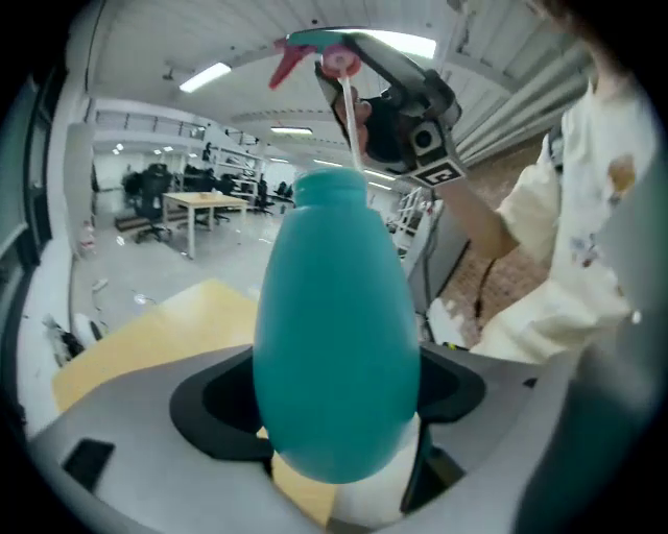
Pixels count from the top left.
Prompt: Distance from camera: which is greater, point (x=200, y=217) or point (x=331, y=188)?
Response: Point (x=200, y=217)

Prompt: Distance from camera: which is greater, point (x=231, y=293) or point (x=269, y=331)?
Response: Point (x=231, y=293)

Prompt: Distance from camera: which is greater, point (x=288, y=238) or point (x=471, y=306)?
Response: Point (x=471, y=306)

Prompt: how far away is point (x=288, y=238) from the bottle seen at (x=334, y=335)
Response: 0.050 m

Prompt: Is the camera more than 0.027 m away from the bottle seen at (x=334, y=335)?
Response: Yes

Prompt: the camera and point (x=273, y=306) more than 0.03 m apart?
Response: Yes

